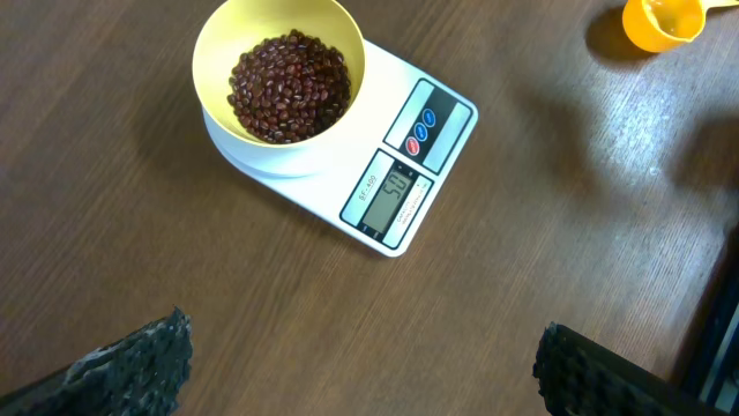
tool-frame move to the scoop @ (663, 22): Right 27.4 centimetres; up 7.6 centimetres; forward 31.9 centimetres
remaining stroke from the gripper tips to the scale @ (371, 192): 21.4 centimetres
the display @ (396, 185) lateral position vs fingertips: Right 2.2 centimetres
TCP lateral offset to the scale: Right 0.1 centimetres
